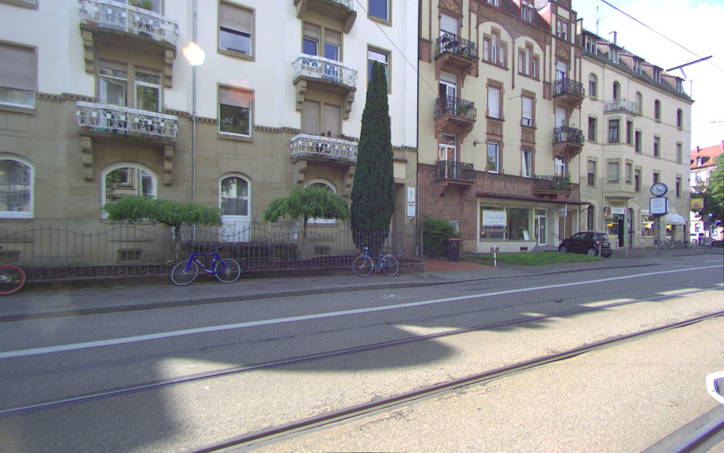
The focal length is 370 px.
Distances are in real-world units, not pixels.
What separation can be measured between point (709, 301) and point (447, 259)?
9941mm

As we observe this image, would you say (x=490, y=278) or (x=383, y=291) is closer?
(x=383, y=291)

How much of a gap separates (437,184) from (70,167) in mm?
16819

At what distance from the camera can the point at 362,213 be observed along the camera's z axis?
13.2m

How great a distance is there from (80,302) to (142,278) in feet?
7.04

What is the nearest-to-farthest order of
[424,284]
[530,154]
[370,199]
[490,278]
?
[424,284], [490,278], [370,199], [530,154]

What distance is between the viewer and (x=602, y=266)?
16701 millimetres

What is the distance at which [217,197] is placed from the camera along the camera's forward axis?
16.0m

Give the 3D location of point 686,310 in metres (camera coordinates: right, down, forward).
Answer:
(6.24, 1.50, 7.20)

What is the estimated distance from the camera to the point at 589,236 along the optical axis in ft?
77.3

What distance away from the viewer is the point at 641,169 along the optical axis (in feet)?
116

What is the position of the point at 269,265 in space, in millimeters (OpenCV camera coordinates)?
(-2848, 1035, 11097)

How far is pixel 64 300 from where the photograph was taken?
23.3 feet

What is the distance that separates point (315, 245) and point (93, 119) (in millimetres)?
9755

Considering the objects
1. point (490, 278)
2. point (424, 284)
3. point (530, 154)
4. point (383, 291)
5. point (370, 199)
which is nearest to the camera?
point (383, 291)

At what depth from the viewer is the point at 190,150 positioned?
15208 mm

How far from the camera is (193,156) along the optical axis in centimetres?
1532

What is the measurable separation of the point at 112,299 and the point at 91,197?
8.07 m

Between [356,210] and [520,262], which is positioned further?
[520,262]

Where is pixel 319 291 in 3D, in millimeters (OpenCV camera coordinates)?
(-1119, 1495, 9226)

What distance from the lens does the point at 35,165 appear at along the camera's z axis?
41.9 feet

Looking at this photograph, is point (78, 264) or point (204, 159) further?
point (204, 159)

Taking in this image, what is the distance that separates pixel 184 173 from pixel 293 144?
15.4ft
